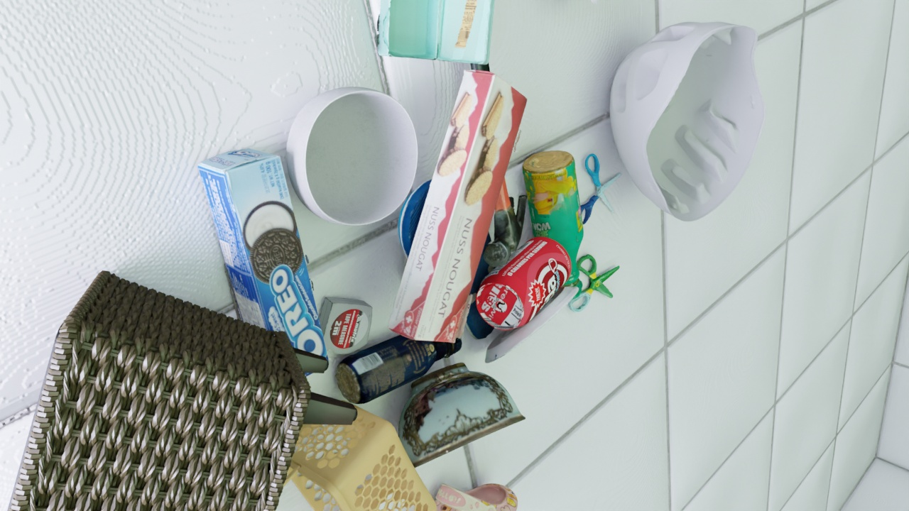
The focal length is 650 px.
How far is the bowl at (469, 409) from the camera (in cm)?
80.1
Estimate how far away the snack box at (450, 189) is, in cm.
66.8
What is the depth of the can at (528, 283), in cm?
81.5
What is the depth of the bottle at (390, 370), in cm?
76.4
